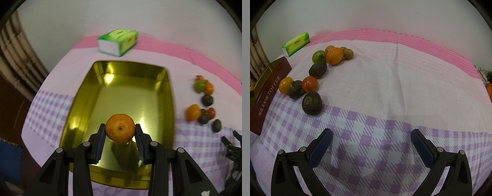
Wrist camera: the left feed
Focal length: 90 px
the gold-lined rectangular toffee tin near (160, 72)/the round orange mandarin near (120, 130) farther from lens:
the gold-lined rectangular toffee tin
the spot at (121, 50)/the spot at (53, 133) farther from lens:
the spot at (121, 50)
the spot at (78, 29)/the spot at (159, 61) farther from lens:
the spot at (78, 29)
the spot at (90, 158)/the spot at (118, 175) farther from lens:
the spot at (118, 175)
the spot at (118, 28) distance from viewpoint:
13.9 inches
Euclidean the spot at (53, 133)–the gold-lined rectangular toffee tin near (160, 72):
11.5 inches
